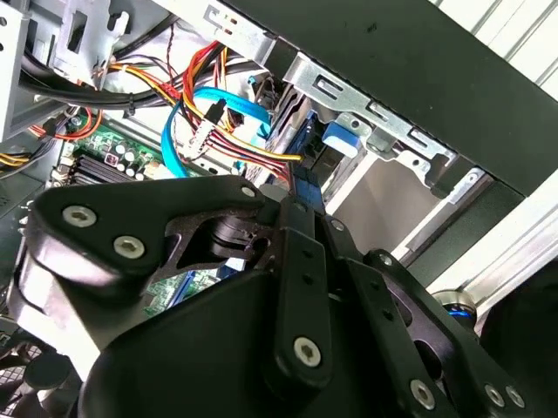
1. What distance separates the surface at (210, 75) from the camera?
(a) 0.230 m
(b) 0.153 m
(a)
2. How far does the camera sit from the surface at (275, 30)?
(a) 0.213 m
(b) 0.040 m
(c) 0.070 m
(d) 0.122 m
(d)
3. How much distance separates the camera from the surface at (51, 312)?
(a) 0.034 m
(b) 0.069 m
(b)
